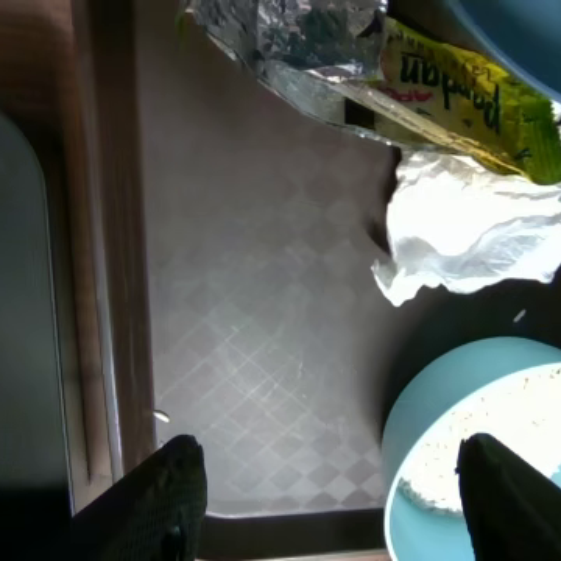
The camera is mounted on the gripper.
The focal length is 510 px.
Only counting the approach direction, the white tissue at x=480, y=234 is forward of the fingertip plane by 9.3 cm.
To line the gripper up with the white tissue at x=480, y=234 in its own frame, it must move 1.0 cm up.
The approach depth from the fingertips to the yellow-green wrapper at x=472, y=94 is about 10.6 cm.
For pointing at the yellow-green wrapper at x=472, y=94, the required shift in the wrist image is up.
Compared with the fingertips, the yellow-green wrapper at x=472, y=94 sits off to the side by 4.8 cm right.
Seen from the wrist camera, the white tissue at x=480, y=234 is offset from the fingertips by 5.3 cm right.
